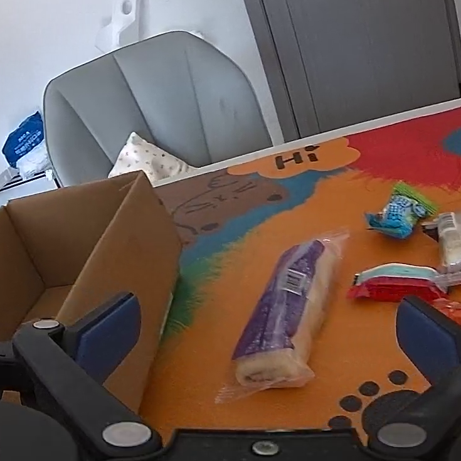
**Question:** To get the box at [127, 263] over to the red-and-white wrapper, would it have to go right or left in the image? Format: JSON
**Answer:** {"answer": "right"}

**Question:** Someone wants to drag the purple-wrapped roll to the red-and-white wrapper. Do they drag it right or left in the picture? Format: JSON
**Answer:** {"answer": "right"}

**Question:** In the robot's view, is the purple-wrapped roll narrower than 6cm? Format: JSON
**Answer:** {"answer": true}

